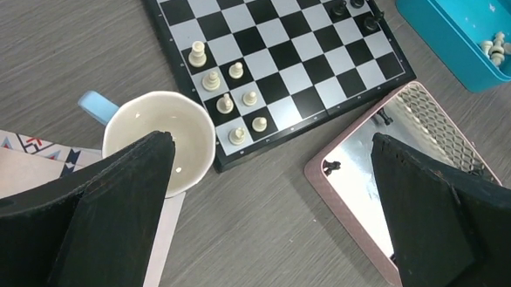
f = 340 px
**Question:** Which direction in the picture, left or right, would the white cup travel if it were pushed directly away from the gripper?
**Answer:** left

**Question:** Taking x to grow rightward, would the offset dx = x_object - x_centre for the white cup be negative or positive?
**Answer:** negative

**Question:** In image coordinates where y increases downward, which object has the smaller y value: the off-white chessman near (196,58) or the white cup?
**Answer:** the off-white chessman

